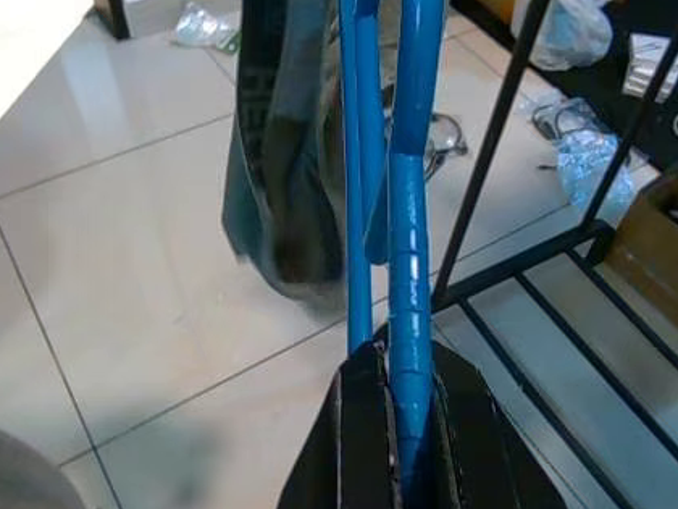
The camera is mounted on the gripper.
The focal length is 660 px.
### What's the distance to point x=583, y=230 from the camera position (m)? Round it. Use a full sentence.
The distance from the camera to point x=583, y=230 is 1.03 metres.

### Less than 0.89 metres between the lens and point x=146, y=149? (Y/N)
N

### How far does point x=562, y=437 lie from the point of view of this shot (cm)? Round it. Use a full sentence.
Relative to the camera, point x=562, y=437 sits at a depth of 92 centimetres.

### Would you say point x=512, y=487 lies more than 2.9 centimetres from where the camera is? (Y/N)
Y

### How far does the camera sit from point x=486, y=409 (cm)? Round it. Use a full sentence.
From the viewpoint of this photo, point x=486, y=409 is 8 centimetres away.

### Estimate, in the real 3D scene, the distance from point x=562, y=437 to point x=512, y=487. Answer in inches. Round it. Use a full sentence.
In the real scene, point x=562, y=437 and point x=512, y=487 are separated by 37 inches, point to point.

